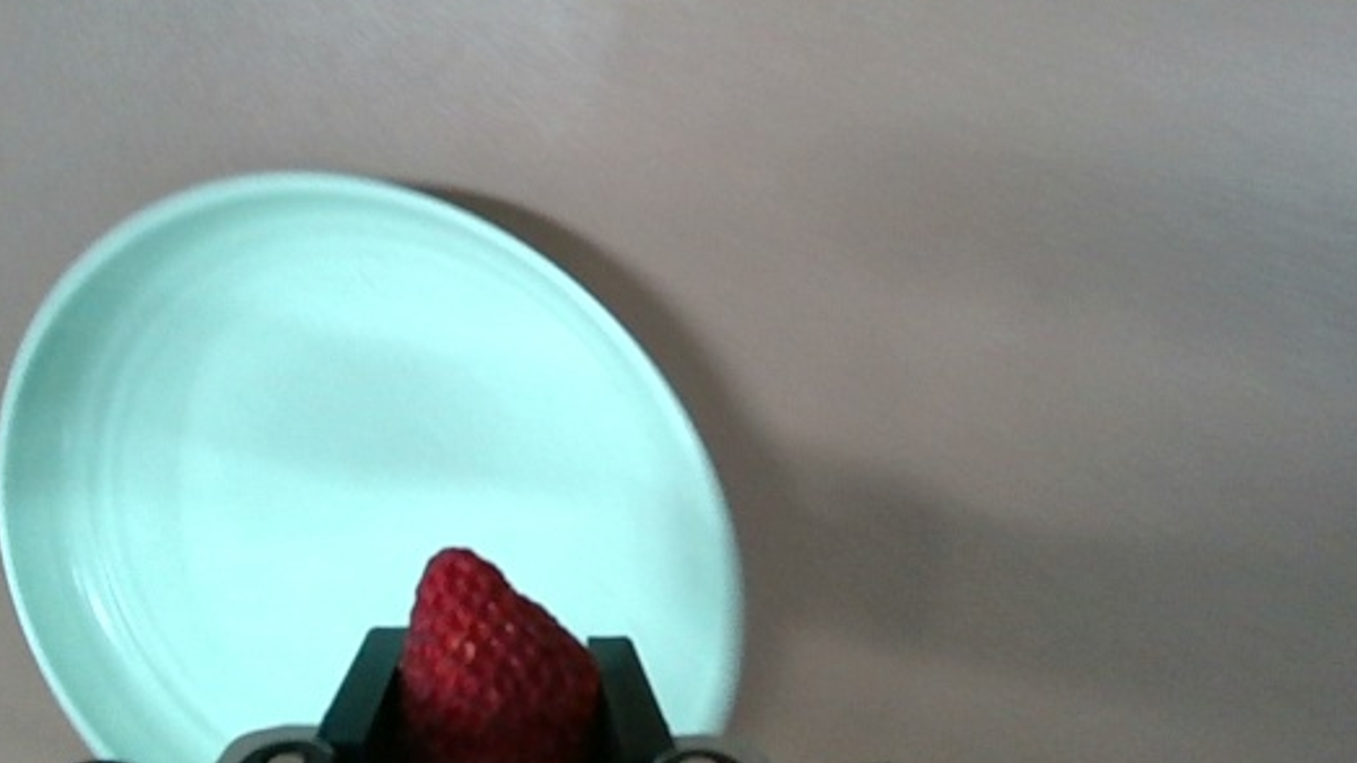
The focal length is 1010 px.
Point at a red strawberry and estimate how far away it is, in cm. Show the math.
Pixel: (496, 678)
Edge pixels: (400, 696), (598, 696)
Apparent span = 598 - 400 = 198 px
Real span: about 2.7 cm
Depth = focal length * real span / apparent span = 1010 * 2.7 / 198 = 13.8 cm
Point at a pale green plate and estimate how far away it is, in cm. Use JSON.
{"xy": [294, 385], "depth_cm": 26.2}
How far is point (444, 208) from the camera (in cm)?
21.8
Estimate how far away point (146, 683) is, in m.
0.287
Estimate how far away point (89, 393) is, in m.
0.268
